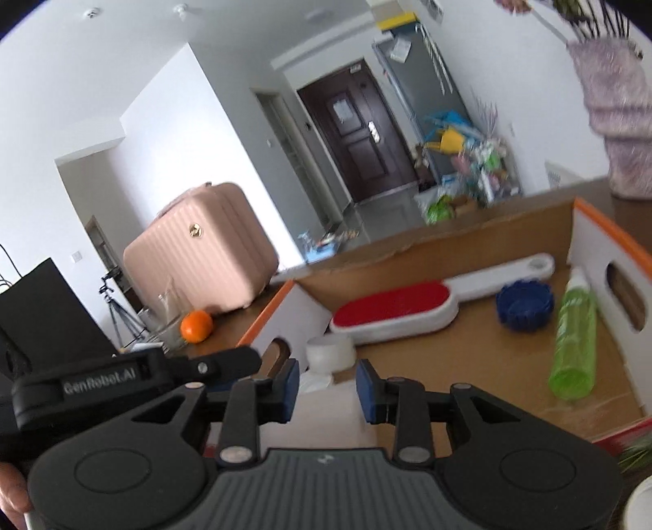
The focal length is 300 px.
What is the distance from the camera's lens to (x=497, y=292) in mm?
259

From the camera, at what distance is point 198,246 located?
0.50 meters

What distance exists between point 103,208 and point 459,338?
457.8cm

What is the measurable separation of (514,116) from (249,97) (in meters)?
2.77

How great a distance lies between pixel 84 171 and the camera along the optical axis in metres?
2.67

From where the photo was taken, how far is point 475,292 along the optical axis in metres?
0.26

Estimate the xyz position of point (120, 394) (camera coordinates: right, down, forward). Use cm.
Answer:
(-8.6, 4.1, 9.9)

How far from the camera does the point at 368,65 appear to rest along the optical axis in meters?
3.50

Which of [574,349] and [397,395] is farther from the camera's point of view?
[574,349]

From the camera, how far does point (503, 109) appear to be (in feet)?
4.19

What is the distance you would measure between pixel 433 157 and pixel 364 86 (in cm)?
219.5

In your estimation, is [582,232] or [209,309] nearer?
[582,232]

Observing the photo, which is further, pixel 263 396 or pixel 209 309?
pixel 209 309

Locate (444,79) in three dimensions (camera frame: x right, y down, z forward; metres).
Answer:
(1.072, -1.971, 2.112)

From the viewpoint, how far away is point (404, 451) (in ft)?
0.19

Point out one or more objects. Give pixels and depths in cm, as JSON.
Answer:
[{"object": "blue jar lid", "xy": [525, 306], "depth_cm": 21.0}, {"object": "green bottle", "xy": [571, 338], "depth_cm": 15.0}]

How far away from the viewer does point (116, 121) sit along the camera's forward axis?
2.53 meters

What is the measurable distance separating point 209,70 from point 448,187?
256.2cm
